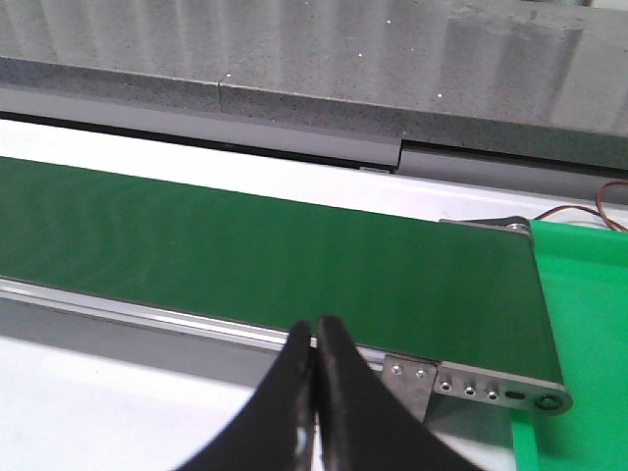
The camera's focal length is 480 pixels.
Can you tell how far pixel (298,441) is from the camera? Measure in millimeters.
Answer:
67 millimeters
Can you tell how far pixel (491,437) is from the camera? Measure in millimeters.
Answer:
343 millimeters
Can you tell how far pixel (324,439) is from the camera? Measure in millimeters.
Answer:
93 millimeters
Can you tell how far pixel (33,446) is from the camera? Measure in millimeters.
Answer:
330 millimeters
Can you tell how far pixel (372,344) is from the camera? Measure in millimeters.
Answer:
317 millimeters
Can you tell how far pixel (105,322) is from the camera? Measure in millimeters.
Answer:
379 millimeters
